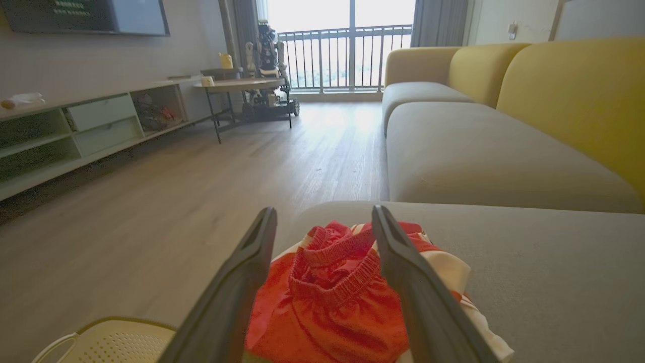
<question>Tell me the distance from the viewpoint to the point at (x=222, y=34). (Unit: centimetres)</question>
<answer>318.2 centimetres</answer>
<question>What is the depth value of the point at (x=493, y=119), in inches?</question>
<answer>43.0 inches</answer>
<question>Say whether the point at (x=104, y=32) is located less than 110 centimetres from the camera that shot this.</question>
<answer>no</answer>
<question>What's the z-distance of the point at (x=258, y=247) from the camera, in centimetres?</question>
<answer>8.3 centimetres</answer>
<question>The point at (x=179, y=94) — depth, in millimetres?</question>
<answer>2129 millimetres</answer>
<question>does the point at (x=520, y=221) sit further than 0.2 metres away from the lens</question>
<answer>yes</answer>
